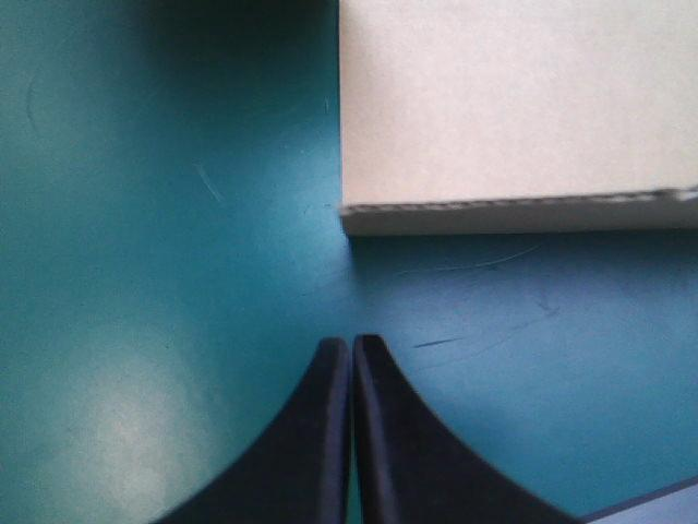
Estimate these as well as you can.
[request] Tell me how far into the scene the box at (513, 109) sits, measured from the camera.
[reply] 18.5 cm.
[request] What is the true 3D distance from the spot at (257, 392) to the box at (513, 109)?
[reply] 13.2 cm.
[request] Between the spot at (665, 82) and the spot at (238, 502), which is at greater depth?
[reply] The spot at (665, 82).
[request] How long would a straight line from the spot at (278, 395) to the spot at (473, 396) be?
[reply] 6.8 cm.
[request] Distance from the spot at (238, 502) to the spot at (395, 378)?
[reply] 4.0 cm.
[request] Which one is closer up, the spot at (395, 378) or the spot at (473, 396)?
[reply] The spot at (395, 378).
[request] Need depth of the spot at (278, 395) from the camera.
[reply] 19.0 cm.
